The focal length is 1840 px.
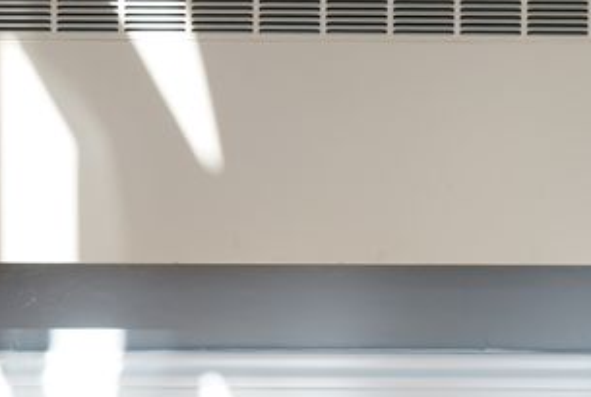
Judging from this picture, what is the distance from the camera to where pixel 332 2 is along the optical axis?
2.57 m

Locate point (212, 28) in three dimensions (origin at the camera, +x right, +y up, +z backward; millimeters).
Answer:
(-116, 238, -2573)

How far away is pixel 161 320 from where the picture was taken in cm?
274

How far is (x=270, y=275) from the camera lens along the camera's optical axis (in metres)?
2.74

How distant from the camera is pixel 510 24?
2.57 meters

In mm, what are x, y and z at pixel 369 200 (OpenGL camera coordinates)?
(103, -3, -2573)

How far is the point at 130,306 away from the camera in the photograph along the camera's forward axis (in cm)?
274

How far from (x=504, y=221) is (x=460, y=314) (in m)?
0.22

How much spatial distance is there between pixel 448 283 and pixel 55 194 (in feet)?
1.97

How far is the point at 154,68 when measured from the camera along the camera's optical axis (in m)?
2.56

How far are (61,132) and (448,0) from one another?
569 millimetres

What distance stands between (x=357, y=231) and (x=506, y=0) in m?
0.38

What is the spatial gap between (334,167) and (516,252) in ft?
0.93

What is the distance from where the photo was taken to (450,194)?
2.57 meters

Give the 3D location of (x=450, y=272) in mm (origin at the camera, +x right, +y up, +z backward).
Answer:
(230, -109, -2734)

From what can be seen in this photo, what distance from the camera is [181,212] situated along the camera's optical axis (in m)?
2.58

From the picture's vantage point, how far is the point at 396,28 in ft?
8.41

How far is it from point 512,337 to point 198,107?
59 cm
